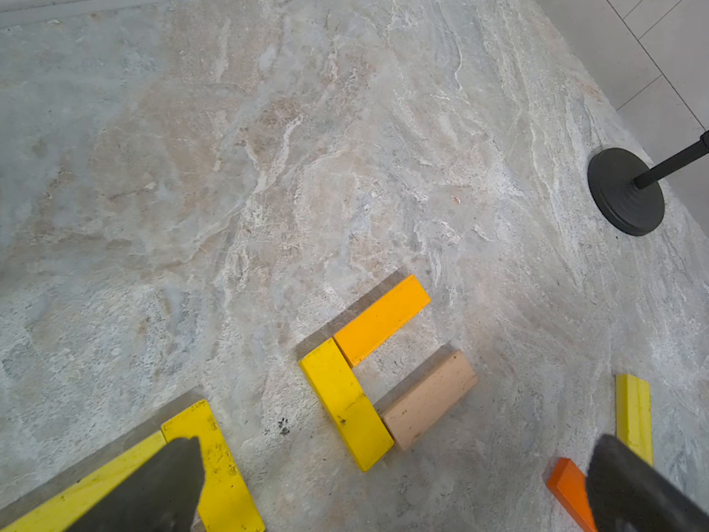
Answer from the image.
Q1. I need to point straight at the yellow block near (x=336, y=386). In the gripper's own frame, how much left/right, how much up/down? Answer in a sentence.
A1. It's 0.044 metres left and 0.157 metres down in the gripper's frame.

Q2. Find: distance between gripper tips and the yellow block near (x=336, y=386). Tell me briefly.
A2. Estimated at 0.228 metres.

